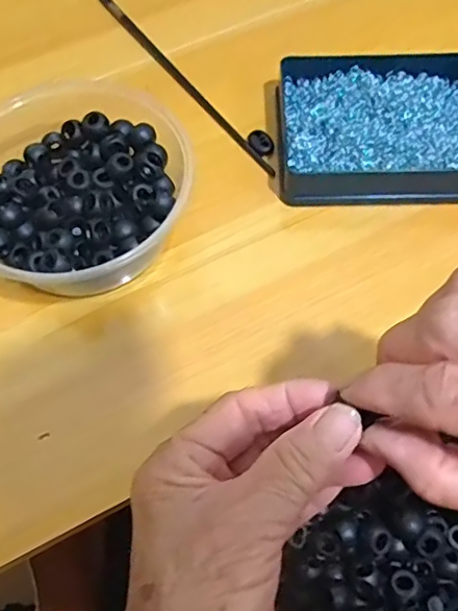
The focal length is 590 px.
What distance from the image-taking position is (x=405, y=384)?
0.194m

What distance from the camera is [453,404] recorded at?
180 mm

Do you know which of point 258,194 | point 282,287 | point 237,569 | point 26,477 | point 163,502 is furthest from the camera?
point 258,194

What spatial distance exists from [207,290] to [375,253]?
0.107 metres

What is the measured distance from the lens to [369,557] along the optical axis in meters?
0.337

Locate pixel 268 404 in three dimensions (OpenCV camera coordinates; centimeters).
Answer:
(1.6, 3.9, 23.5)

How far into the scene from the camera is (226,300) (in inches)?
14.20

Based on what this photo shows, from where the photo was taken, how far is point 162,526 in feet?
0.671

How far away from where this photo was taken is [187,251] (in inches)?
15.01

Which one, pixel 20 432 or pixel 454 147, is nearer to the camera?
pixel 20 432

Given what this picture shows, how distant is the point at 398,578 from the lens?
325mm

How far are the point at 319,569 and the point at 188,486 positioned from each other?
161mm

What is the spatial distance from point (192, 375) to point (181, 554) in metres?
0.149

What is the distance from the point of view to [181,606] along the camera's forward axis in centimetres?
18.3

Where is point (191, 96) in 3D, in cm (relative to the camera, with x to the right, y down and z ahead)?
(-2.8, -15.6, 43.4)

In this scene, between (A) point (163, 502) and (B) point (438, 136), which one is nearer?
(A) point (163, 502)

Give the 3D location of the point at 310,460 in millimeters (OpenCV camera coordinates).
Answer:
(29, 55, 210)

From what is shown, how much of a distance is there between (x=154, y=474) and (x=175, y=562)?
1.44 inches

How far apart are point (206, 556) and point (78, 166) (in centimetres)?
26.7

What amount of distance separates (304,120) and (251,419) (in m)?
0.249

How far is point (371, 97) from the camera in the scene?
0.408m

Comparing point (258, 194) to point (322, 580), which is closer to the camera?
point (322, 580)

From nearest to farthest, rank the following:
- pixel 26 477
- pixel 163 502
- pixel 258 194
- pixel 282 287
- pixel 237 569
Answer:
pixel 237 569 → pixel 163 502 → pixel 26 477 → pixel 282 287 → pixel 258 194
